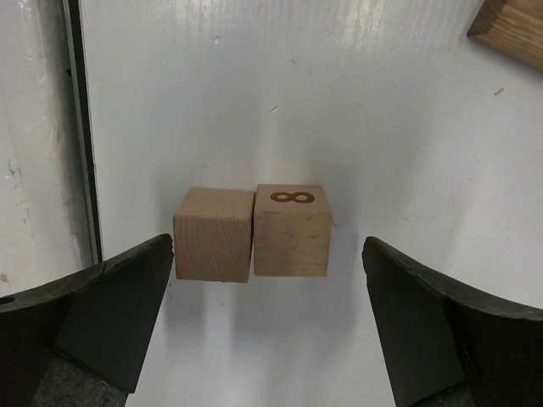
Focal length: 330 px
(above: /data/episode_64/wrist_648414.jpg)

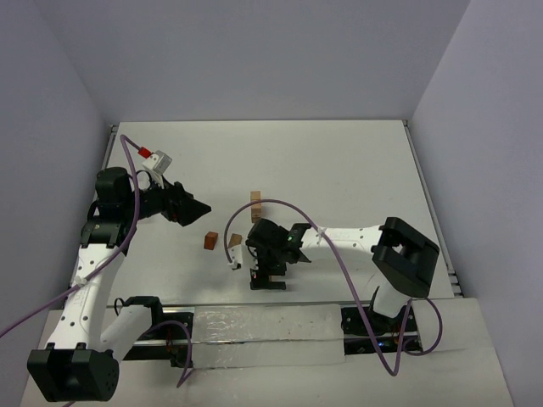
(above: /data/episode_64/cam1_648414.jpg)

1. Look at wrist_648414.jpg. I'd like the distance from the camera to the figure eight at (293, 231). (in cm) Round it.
About 13 centimeters.
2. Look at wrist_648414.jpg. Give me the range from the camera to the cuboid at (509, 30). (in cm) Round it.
About 11 centimeters.
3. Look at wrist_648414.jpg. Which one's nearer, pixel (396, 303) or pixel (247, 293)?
Pixel (396, 303).
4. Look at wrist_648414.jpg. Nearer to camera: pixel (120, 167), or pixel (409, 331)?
Pixel (409, 331).
